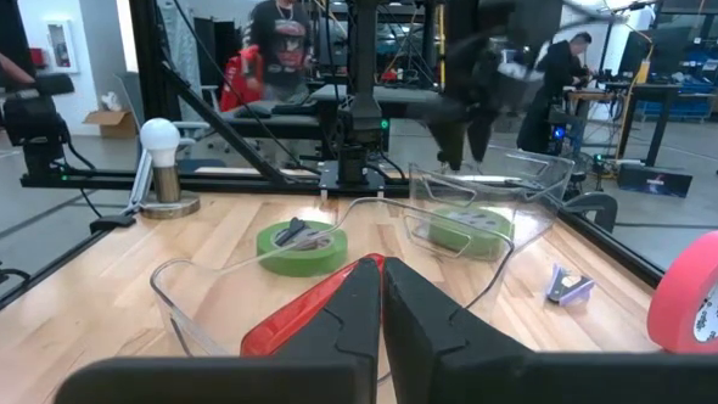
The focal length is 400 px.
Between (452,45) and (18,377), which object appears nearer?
(18,377)

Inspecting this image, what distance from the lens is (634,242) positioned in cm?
273.0

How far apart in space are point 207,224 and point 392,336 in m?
0.576

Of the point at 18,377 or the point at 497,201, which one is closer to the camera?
the point at 18,377

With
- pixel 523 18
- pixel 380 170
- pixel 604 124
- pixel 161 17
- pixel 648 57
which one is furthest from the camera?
pixel 604 124

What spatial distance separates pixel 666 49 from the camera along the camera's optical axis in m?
3.976

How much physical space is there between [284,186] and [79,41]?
562.2cm

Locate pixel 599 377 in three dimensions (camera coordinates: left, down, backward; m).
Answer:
(-0.021, 0.016, -0.035)

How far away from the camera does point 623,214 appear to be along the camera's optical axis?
3.245 m

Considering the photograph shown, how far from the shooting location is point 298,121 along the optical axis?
1273 mm

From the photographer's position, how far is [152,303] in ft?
1.340

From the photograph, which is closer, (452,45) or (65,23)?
(452,45)

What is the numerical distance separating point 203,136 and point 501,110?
51.1 centimetres

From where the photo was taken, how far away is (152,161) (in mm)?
624

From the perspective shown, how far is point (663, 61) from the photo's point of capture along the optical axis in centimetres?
399.8

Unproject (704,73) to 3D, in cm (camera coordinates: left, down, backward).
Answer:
(-421.0, -156.6, -497.5)

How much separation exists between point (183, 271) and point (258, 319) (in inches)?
5.52

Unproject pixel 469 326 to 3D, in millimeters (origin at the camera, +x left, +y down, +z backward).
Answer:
(-19, 21, -67)

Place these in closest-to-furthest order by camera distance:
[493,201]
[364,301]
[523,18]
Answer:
1. [364,301]
2. [523,18]
3. [493,201]

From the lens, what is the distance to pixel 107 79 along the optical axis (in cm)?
513.7

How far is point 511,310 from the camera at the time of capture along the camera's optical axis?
1.403 feet

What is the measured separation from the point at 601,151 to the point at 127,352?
537.9cm

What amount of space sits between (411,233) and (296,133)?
750 millimetres
